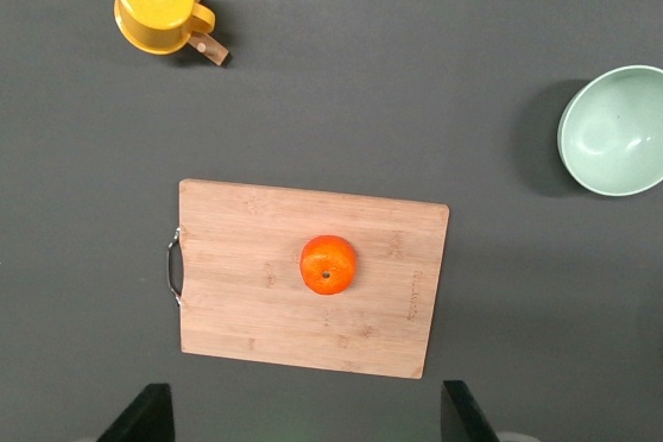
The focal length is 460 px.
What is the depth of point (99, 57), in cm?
54.0
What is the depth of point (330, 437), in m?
0.664
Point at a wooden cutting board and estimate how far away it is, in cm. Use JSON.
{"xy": [247, 304], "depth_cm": 60.4}
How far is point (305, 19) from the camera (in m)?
0.518
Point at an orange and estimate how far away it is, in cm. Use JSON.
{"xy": [327, 259], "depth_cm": 52.1}
